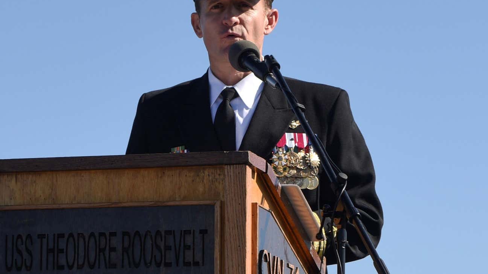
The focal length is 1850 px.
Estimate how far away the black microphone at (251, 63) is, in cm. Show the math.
Edge pixels: (245, 40), (274, 88)
True size across the view ≈ 23.5 cm
Size in the image = sqrt((274 - 245)^2 + (88 - 40)^2) = 56 px
Depth = focal length * true size / size in the image = 1850 * 23.5 / 56 = 776.3 cm
